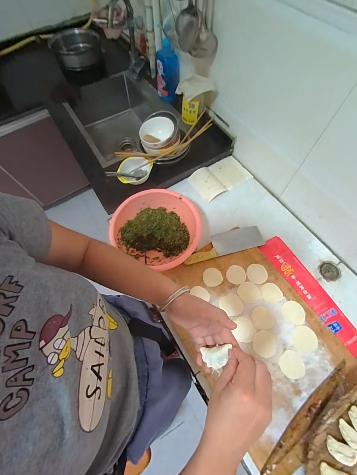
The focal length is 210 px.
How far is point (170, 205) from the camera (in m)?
0.672
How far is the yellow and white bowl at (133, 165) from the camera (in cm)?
78.0
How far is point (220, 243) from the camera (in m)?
0.695
